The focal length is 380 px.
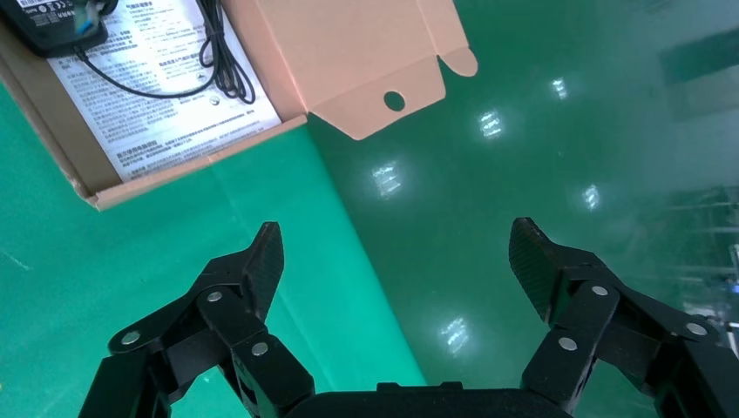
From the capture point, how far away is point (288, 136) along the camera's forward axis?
1.282 feet

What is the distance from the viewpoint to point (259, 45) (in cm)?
35.6

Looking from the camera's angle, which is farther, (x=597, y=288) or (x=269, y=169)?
(x=269, y=169)

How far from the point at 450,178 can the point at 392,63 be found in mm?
186

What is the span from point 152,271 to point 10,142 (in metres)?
0.132

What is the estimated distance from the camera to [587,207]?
29.15 inches

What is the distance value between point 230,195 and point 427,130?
0.272 meters

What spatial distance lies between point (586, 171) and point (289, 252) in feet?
2.095

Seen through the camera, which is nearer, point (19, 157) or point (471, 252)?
point (19, 157)

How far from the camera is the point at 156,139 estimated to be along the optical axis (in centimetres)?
32.1

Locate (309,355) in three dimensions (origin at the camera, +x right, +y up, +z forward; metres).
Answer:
(-0.063, -0.145, 0.384)

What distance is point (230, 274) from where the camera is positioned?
0.371ft

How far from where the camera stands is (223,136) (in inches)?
13.91

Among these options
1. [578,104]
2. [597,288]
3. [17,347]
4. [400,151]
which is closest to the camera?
[597,288]

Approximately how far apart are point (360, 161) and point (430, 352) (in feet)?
0.829

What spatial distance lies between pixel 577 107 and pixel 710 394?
31.07 inches

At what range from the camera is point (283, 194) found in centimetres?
38.3

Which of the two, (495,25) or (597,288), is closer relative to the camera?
(597,288)

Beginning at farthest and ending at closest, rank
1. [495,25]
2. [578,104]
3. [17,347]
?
[578,104] → [495,25] → [17,347]

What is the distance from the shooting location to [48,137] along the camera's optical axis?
0.918ft

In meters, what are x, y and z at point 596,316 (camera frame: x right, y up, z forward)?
(0.055, -0.025, 0.092)

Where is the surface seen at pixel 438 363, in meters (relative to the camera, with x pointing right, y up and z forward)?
(0.085, -0.192, 0.484)

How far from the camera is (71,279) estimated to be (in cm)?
28.1
